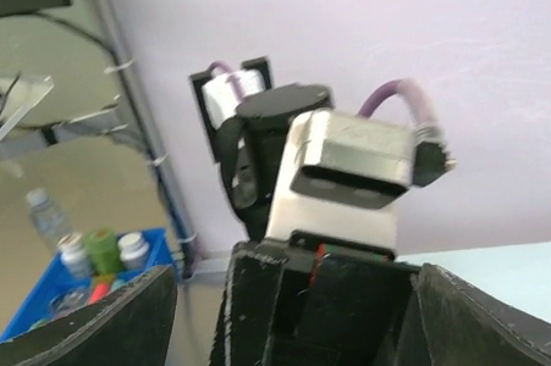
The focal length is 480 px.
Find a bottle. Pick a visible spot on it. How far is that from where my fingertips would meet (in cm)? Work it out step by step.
Where the fingertips would meet: at (296, 274), depth ≈ 14.9 cm
Bottle: at (51, 222), depth ≈ 87.7 cm
Ahead = object depth - fingertip depth = 87.7 - 14.9 = 72.8 cm
Right of the fingertips ≈ -45.7 cm
Down from the fingertips ≈ -1.3 cm
Distance = √(ahead² + right² + down²) = √(72.8² + (-45.7)² + (-1.3)²) = 86.0 cm
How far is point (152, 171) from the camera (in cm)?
79.9
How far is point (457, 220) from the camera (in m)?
0.828
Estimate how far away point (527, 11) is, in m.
0.648
